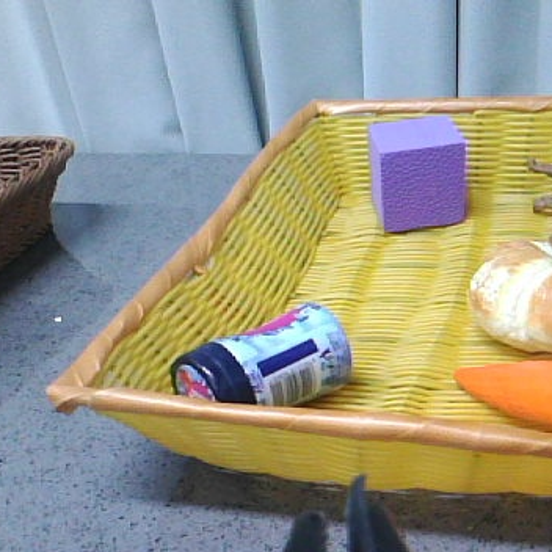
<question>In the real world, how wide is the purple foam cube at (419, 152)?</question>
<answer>0.064 m</answer>
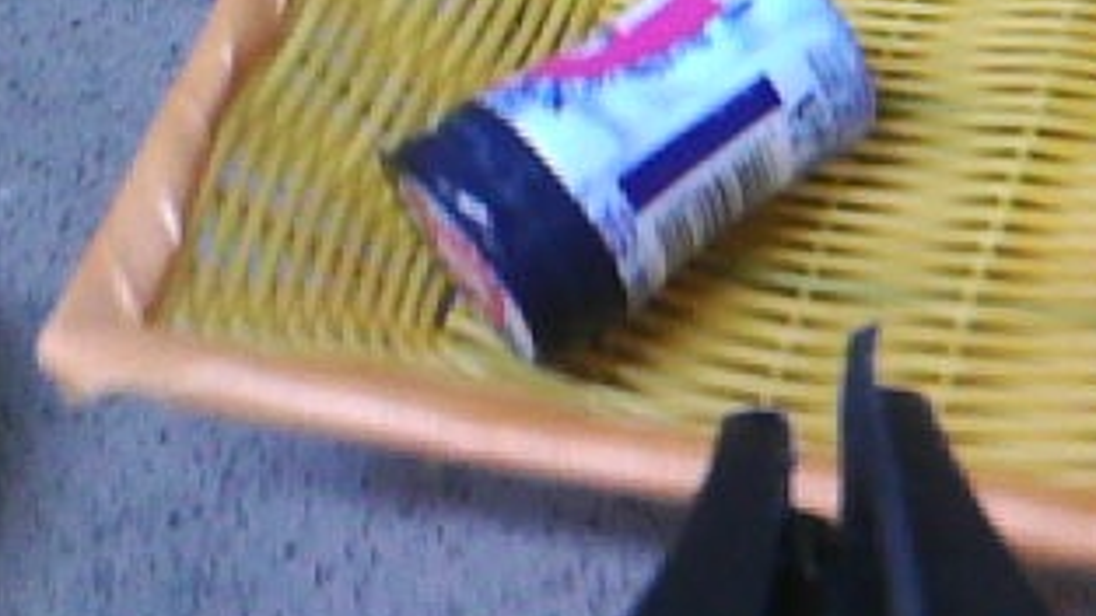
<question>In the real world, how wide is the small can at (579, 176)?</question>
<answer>0.041 m</answer>
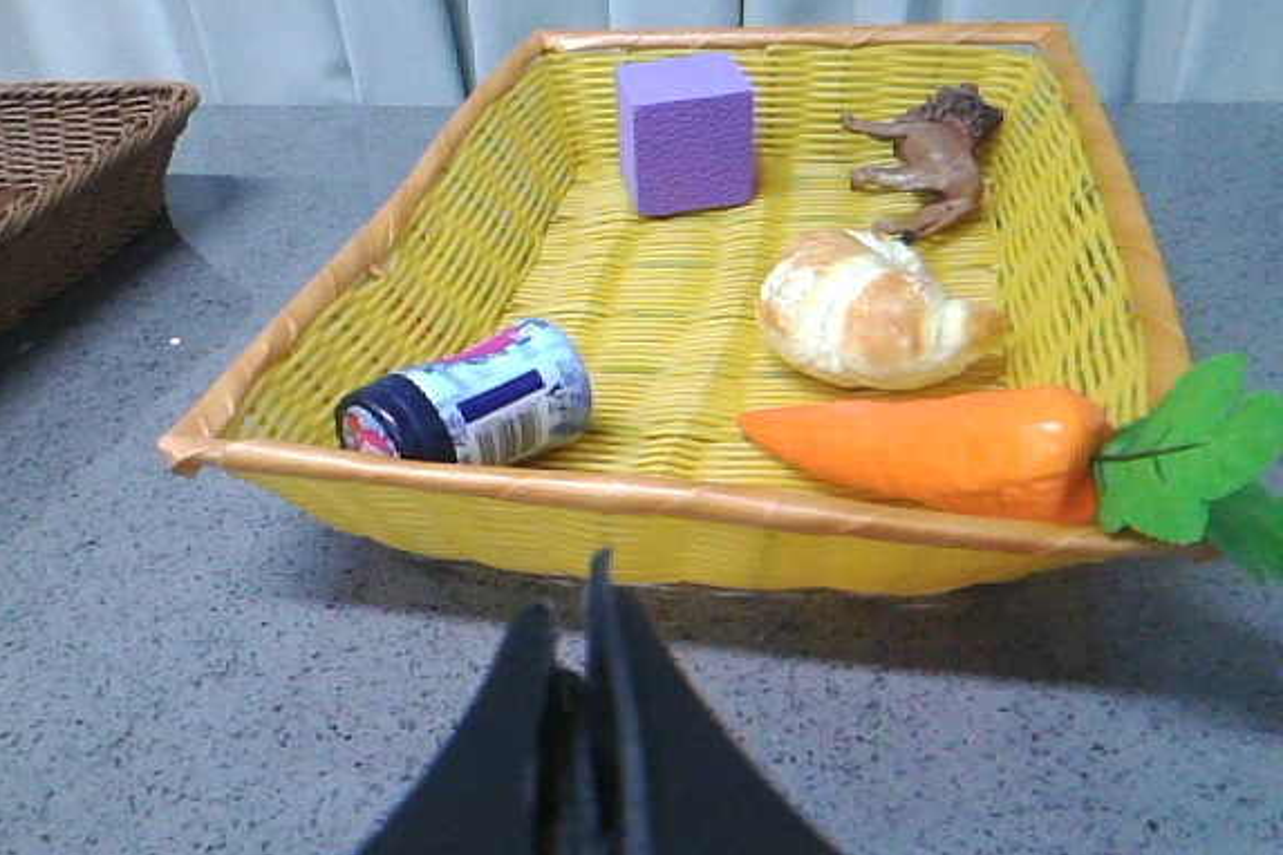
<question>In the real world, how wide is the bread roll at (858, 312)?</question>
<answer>0.075 m</answer>
